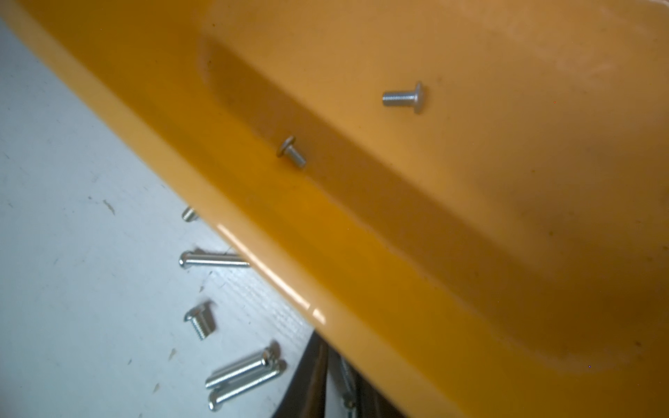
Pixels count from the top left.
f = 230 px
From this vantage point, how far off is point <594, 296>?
~86 millimeters.
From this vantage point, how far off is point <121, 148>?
~123 millimeters.
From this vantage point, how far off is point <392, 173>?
~100 millimeters.
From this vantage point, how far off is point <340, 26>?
~110 millimeters.
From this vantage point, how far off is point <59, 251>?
~122 millimeters.
